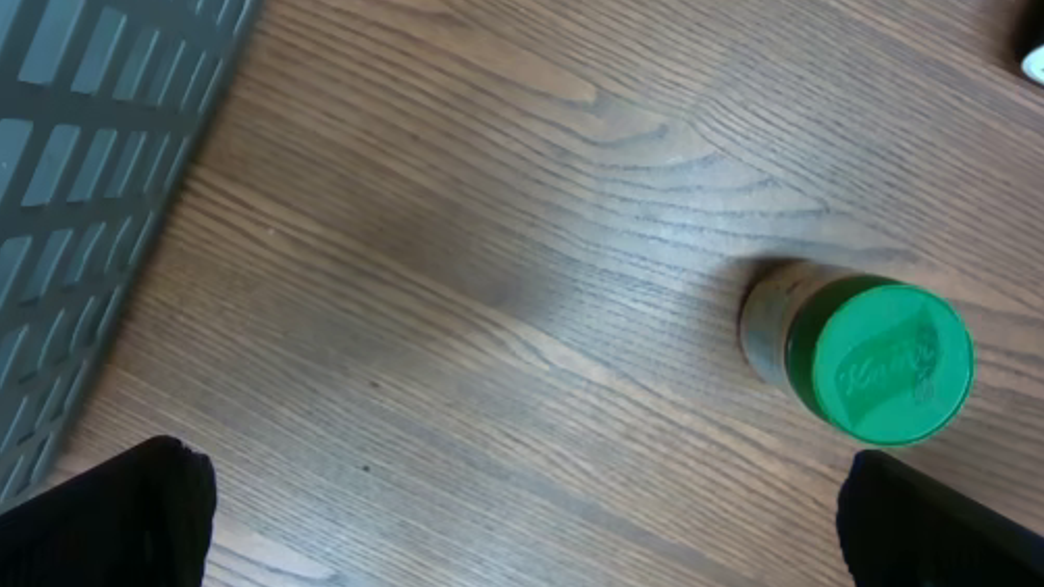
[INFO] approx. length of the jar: 10.0 cm
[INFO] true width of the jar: 6.0 cm
